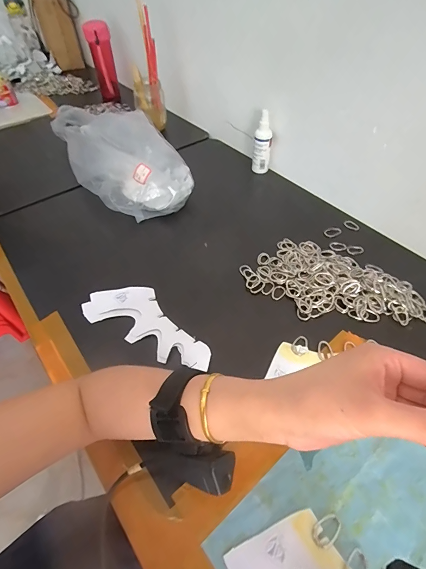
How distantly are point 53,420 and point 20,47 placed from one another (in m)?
1.289

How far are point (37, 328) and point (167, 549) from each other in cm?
33.3

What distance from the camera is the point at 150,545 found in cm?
29.9

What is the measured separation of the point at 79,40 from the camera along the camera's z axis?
1.172 m

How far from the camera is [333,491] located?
32.5cm

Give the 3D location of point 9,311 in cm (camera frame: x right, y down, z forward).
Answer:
(-75.4, 10.2, 114.3)

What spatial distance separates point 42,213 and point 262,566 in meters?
0.667

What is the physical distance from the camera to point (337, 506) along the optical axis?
0.318 meters

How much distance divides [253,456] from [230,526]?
2.70 inches

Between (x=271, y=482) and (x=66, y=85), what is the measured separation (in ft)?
4.068

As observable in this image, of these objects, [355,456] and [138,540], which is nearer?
[138,540]

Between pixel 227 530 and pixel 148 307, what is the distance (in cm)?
29.2

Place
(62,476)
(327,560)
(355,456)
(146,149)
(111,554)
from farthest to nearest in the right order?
(62,476) → (146,149) → (111,554) → (355,456) → (327,560)

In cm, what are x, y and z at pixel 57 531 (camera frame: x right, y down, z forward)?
(-24.6, 39.0, 48.7)

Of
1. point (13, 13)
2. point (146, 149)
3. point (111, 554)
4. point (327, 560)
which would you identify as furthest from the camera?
point (13, 13)

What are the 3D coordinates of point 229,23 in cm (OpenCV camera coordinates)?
(4.0, -63.1, 74.7)

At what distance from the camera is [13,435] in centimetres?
24.3

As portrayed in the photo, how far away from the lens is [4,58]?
1.051m

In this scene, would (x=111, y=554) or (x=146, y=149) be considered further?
(x=146, y=149)

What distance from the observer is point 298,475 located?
0.335 metres

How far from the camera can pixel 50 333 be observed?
0.475 meters

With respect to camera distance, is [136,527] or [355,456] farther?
[355,456]

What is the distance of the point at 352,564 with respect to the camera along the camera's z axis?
11.41 inches
